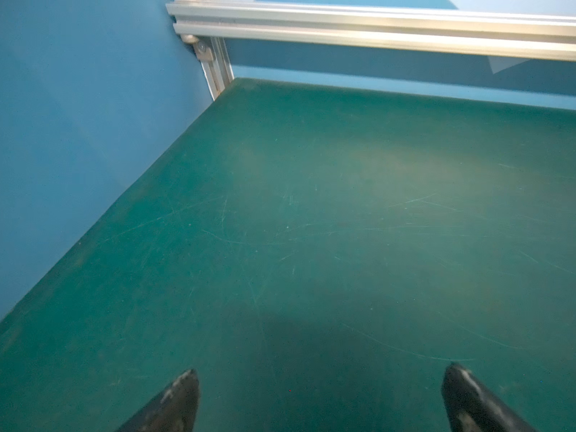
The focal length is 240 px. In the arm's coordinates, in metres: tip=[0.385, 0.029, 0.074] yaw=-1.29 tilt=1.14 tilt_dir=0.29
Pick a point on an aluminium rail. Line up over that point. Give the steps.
Aluminium rail: pixel (428, 31)
Going straight down, the gripper lands at: (319, 401)
Offset right in the image ~ 0.119 m
Offset up in the image ~ 0.306 m
Image right, in the arm's axes = (cos(yaw), sin(yaw)) = (cos(-1.29), sin(-1.29)) = (0.277, -0.961)
Image up, in the arm's axes = (-sin(yaw), cos(yaw)) = (0.961, 0.277)
Move = offset right * image right + offset up * image up = 0.119 * (0.277, -0.961) + 0.306 * (0.961, 0.277) = (0.327, -0.030) m
Goal = tip + move = (0.385, 0.029) + (0.327, -0.030) = (0.712, -0.001) m
Length of the move = sqrt(0.327**2 + (-0.030)**2) = 0.328 m
Already lined up (within 0.02 m)? 0.328 >= 0.02, so no
